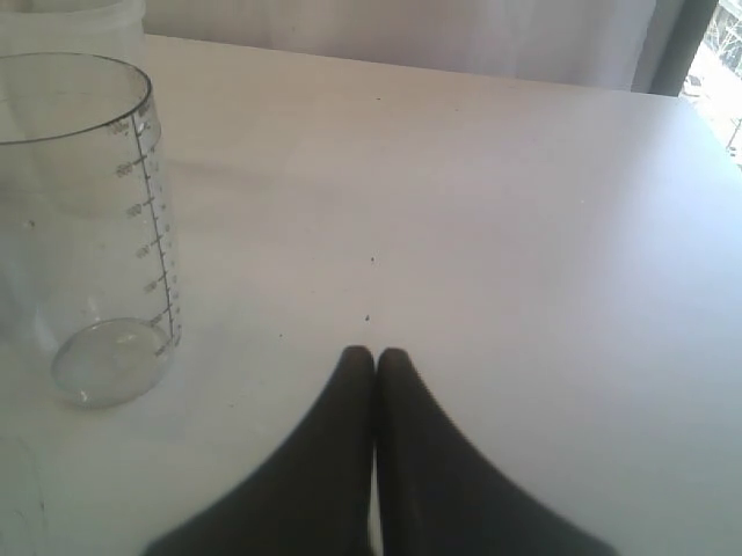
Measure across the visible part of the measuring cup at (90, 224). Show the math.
Actual span: about 14.9 cm
Endpoints: (90, 56), (90, 405)
Span in pixels = 405 - 56 = 349 px
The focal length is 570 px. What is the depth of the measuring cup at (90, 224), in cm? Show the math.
Distance from the camera = focal length * actual span / span in pixels = 570 * 14.9 / 349 = 24.3 cm
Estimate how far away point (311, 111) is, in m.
0.54
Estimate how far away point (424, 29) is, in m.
0.67
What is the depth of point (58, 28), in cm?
33.6
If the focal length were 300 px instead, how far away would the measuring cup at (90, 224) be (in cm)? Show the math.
Distance from the camera = focal length * actual span / span in pixels = 300 * 14.9 / 349 = 12.8 cm
